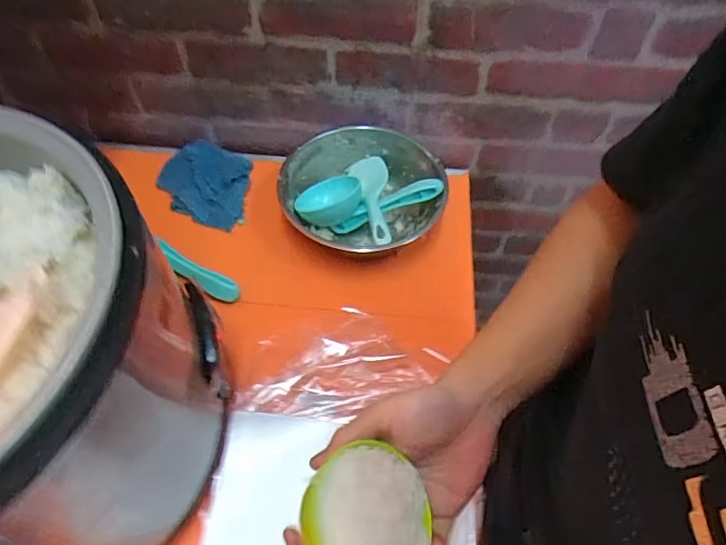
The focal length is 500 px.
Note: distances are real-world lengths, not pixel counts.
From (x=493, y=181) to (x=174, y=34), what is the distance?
1.805 ft

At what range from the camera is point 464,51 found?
2.264ft

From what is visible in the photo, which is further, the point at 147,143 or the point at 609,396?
the point at 147,143

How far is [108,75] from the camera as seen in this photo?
763mm

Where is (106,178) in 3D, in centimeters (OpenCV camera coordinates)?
(-18.5, -6.8, 36.3)

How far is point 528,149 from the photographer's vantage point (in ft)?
2.688

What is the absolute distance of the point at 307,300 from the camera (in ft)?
2.266

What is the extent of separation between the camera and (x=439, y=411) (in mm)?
356

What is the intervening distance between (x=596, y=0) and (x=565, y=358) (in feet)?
1.642

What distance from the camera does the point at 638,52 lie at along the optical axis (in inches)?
26.64

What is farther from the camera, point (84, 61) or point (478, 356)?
point (84, 61)

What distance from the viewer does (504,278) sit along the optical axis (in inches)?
42.95

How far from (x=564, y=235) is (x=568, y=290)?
0.153 feet

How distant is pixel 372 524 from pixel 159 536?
285 millimetres

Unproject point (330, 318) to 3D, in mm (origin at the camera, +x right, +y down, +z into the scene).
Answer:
(-43, 61, 671)

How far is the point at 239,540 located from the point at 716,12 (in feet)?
2.765

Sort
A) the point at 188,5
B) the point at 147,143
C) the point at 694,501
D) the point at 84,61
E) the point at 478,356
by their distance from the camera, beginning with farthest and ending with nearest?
the point at 147,143
the point at 84,61
the point at 188,5
the point at 478,356
the point at 694,501

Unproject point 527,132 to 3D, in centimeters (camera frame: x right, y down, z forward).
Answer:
(25.8, -22.0, 79.0)

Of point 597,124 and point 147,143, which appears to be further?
point 147,143

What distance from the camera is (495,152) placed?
2.705 feet

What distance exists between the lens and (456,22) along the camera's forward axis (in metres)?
0.659

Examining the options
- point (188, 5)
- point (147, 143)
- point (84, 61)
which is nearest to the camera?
point (188, 5)

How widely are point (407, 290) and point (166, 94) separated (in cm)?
48.1
